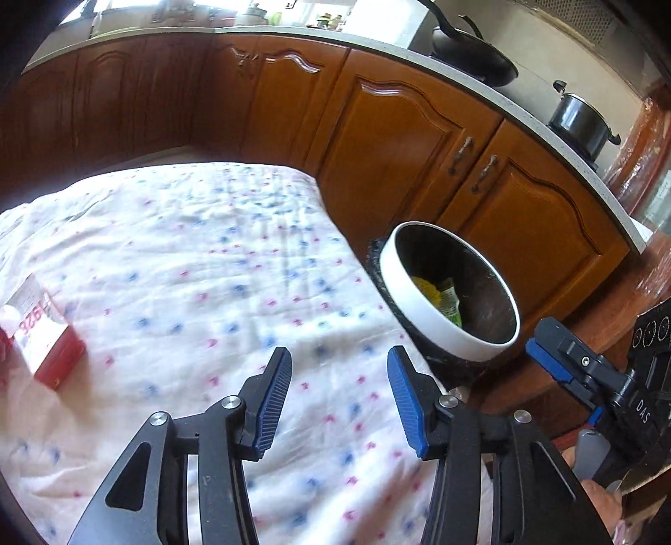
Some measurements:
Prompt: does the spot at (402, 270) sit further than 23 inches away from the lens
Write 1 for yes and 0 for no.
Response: 0

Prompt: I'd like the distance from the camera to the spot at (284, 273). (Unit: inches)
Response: Depth: 9.0 inches.

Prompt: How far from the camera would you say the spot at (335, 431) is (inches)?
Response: I'd estimate 6.1 inches.

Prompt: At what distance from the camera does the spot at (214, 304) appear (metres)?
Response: Roughly 0.182 metres from the viewpoint.

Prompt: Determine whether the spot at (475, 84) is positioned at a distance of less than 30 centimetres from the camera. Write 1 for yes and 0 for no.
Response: 0

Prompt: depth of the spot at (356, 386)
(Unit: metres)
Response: 0.183 metres from the camera.

